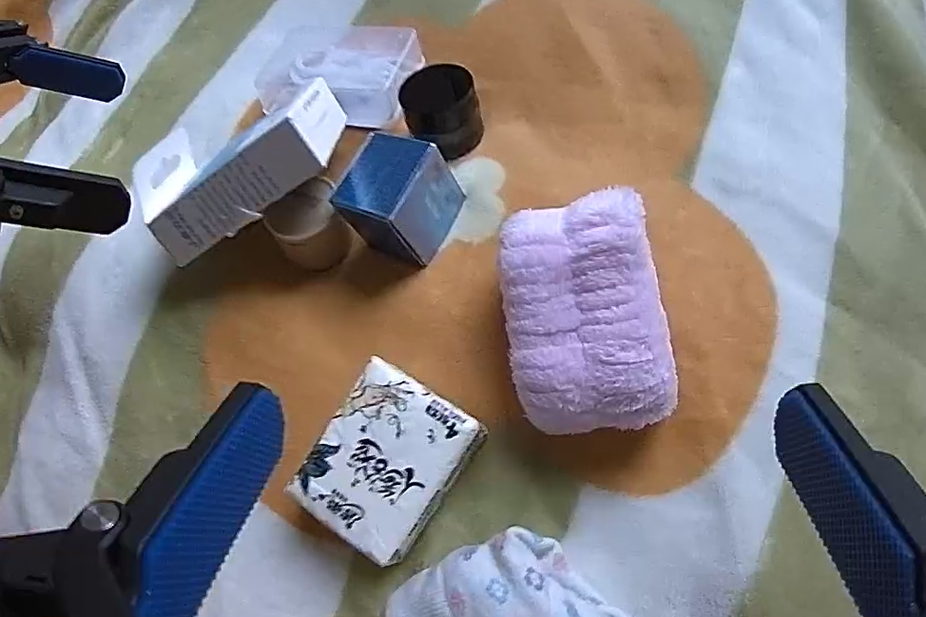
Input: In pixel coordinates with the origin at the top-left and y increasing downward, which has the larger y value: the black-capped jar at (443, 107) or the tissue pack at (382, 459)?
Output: The tissue pack
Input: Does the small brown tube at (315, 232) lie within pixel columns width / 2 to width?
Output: No
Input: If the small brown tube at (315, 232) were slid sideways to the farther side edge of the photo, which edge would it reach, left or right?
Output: Right
